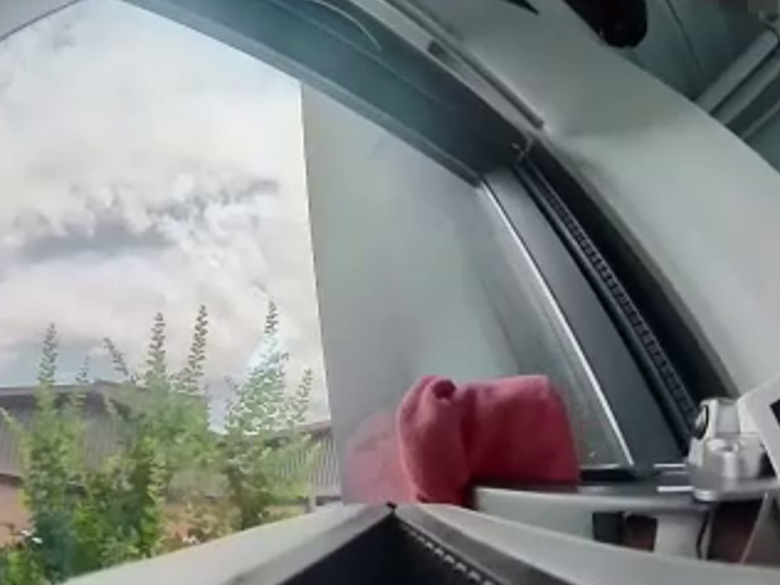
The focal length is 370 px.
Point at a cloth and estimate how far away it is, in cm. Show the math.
Location: (477, 433)
Opposite edges: (398, 450), (565, 417)
Apparent size = √((565 − 398)² + (450 − 417)²) = 170 px
True size ≈ 8.4 cm
Distance = focal length × true size ÷ apparent size = 370 × 8.4 ÷ 170 = 18.3 cm
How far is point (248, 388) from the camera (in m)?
2.278
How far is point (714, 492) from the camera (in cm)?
10.0
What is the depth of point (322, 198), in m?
1.573
